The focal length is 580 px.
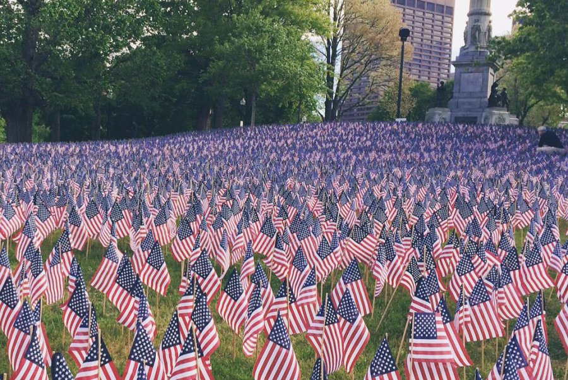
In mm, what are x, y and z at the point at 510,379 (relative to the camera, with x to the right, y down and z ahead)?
(1615, 1348, 4117)

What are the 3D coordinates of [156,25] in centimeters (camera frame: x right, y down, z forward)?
(-873, -1125, 3950)

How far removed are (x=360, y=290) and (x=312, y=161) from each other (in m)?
15.9

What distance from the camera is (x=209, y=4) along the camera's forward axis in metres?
47.5

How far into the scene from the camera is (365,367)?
6633 millimetres

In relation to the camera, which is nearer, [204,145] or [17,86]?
[204,145]

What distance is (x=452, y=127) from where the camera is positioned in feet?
110

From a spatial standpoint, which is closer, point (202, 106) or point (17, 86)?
point (17, 86)

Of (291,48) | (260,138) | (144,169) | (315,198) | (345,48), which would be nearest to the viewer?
(315,198)

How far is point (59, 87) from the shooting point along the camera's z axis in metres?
35.6

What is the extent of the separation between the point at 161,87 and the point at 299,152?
21.4m

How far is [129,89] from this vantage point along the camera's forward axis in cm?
3975

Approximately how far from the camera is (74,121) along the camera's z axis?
54.2m

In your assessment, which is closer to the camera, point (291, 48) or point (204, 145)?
point (204, 145)

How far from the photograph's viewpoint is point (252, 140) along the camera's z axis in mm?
30172

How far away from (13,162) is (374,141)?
17222 mm

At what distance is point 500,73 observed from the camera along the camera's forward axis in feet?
218

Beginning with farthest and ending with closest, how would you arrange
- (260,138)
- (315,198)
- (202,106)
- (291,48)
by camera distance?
(202,106) > (291,48) > (260,138) > (315,198)

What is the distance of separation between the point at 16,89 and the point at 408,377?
1335 inches

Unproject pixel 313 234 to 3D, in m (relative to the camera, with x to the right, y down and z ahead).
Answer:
(0.49, 0.74, 9.75)

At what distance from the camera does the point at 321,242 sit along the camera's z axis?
8734 mm

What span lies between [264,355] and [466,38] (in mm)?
39744

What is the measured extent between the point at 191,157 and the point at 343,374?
18264mm
